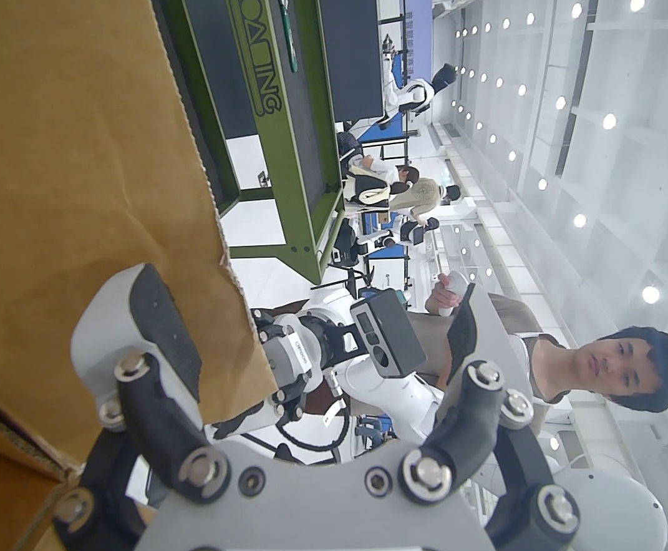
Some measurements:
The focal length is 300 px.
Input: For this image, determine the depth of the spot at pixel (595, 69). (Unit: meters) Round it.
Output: 3.95 meters.
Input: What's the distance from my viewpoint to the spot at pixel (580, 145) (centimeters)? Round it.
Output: 443 centimeters.
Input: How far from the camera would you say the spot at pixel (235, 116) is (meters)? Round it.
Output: 1.02 meters.
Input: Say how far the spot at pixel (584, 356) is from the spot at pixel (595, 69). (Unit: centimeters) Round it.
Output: 533 centimeters.
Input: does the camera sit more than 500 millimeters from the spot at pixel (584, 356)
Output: Yes.
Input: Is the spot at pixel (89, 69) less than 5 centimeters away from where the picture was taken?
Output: No.
